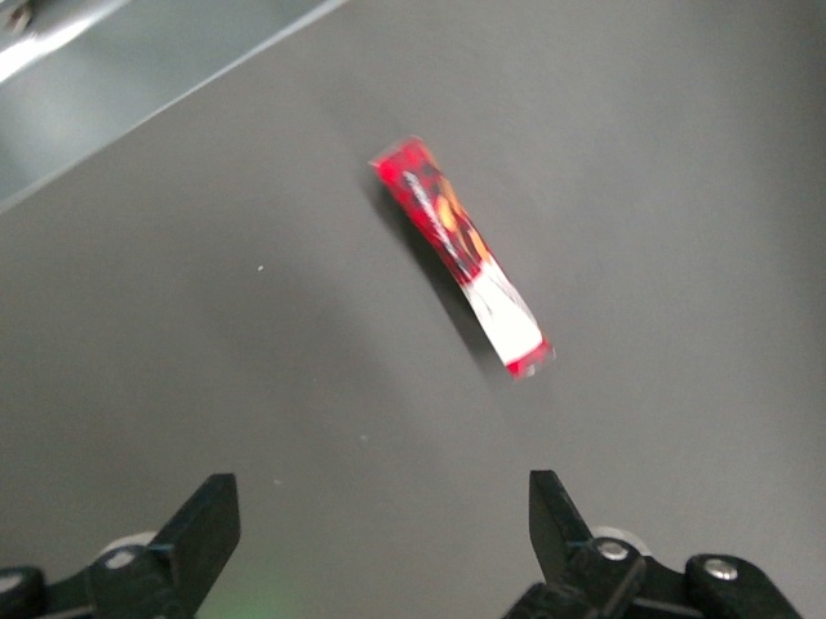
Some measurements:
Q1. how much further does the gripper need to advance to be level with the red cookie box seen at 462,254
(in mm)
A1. 244 mm

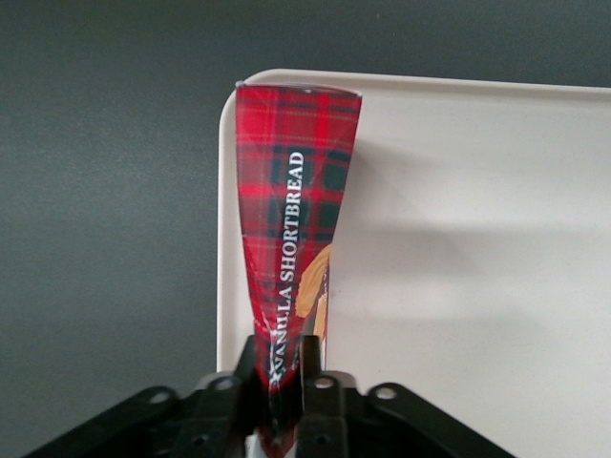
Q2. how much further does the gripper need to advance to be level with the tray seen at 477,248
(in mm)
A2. 69 mm

